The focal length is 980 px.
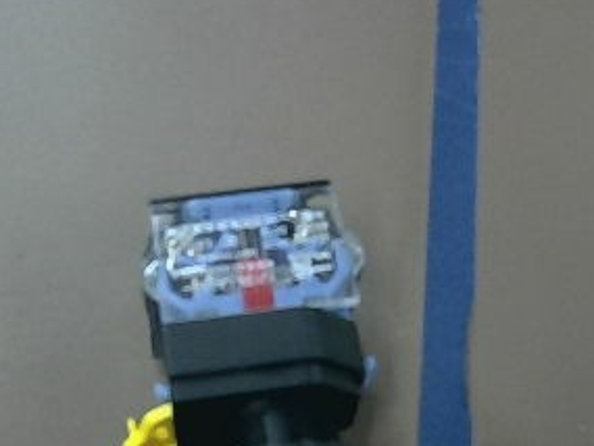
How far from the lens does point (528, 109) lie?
0.219 meters

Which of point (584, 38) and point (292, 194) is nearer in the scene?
point (292, 194)

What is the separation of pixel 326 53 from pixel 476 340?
7.6 cm

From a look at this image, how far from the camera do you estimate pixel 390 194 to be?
206mm

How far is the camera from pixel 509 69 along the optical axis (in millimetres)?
225

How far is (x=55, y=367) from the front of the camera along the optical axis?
181 millimetres

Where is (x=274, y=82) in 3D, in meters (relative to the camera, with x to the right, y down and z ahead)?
(-0.005, -0.031, 0.219)

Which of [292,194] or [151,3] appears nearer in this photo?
[292,194]

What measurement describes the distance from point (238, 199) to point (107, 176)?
4.6cm

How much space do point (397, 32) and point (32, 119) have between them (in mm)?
85

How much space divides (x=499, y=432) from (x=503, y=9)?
0.342 feet

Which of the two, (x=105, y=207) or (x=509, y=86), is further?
(x=509, y=86)

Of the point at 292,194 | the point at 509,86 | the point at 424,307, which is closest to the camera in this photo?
the point at 292,194

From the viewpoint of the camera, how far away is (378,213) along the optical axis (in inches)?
7.99

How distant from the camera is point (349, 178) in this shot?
20.7 cm

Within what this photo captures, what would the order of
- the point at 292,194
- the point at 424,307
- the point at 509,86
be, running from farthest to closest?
1. the point at 509,86
2. the point at 424,307
3. the point at 292,194

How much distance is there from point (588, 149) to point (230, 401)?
10.6 cm

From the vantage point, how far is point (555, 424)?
0.594 ft

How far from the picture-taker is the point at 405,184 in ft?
0.679

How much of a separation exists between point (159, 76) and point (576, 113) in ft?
0.302

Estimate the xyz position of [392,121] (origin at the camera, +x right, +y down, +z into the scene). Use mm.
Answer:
(21, -22, 215)

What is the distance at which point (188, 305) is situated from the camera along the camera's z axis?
0.519 feet

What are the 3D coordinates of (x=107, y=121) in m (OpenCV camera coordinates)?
(-0.041, -0.022, 0.211)
